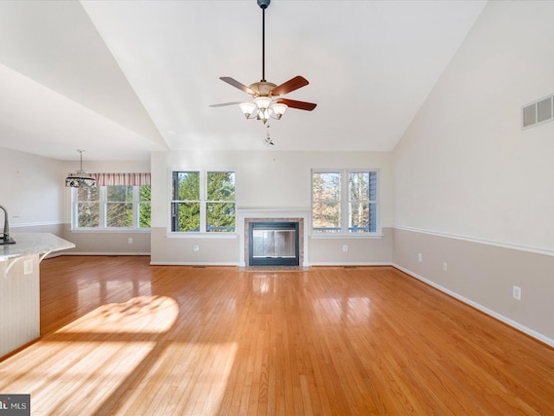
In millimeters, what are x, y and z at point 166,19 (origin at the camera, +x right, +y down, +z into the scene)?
(-1412, -2391, 3197)

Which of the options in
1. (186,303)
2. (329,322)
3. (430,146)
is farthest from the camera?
(430,146)

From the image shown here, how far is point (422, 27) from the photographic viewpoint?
3.28 metres

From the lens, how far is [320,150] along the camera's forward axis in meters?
5.56

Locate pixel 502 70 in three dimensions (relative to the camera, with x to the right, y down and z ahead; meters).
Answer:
(2.56, -1.56, 2.88)

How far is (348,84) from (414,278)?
11.8ft

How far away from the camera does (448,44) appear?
344 centimetres

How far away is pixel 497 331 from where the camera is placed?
2701mm

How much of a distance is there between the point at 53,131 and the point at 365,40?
514 cm

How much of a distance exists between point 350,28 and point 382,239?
13.2 ft

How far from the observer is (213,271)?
5156 millimetres

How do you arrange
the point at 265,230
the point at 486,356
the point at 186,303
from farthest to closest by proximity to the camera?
the point at 265,230, the point at 186,303, the point at 486,356

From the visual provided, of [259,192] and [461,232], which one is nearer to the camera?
[461,232]

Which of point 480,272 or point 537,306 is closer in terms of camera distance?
point 537,306

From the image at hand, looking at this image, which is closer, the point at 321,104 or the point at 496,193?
the point at 496,193

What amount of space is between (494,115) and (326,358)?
332 centimetres

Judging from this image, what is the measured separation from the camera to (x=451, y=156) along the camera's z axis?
3746 millimetres

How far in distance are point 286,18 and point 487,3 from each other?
2347 mm

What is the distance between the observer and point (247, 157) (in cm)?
558

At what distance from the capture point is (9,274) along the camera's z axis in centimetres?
223

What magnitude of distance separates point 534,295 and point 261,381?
2.85 meters

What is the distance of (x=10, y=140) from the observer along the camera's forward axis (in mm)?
4720

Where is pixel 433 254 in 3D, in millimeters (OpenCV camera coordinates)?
(2569, 765, 4162)
